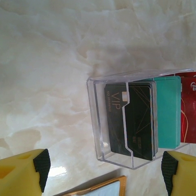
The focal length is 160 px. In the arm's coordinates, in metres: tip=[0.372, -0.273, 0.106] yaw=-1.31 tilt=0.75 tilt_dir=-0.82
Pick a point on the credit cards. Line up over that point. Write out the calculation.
Credit cards: at (148, 118)
Spot straight below the gripper: (49, 124)
Error right in the picture: about 0.082 m
Error up in the picture: about 0.005 m
Picture right, in the arm's axes = (cos(yaw), sin(yaw)) = (cos(-1.31), sin(-1.31)) = (0.258, -0.966)
Picture up, in the arm's axes = (-sin(yaw), cos(yaw)) = (0.966, 0.258)
Move = error right * picture right + error up * picture up = 0.082 * (0.258, -0.966) + 0.005 * (0.966, 0.258) = (0.026, -0.078) m
Goal = tip + move = (0.372, -0.273) + (0.026, -0.078) = (0.398, -0.351) m
Distance to move = sqrt(0.026^2 + (-0.078)^2) = 0.082 m
Lined up before the move (within 0.02 m)? 0.082 >= 0.02, so no
